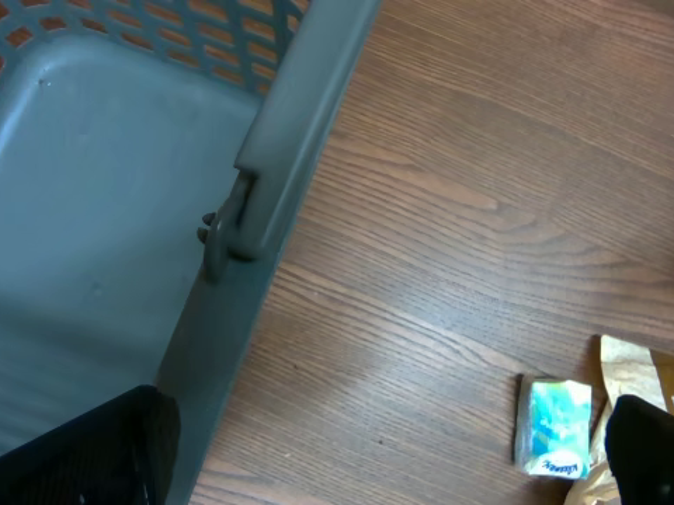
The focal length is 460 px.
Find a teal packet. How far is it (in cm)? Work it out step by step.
Location: (552, 401)
Edges: (550, 474), (558, 382)
Size in pixels = √((558 − 550)² + (474 − 382)²) = 92 px
True size ≈ 7.0 cm
Depth = focal length × true size / size in pixels = 460 × 7.0 / 92 = 35.0 cm
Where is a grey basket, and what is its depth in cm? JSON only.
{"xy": [110, 97], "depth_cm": 34.8}
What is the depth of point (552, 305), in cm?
39.8
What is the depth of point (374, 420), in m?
0.368
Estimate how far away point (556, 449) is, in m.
0.349
